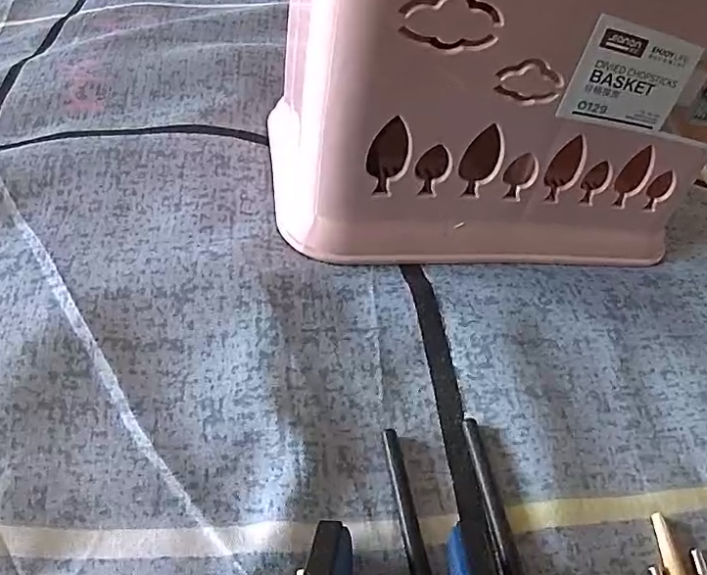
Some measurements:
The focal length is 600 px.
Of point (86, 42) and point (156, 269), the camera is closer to point (156, 269).
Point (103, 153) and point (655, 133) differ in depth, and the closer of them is point (655, 133).
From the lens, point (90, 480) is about 4.8 inches away.
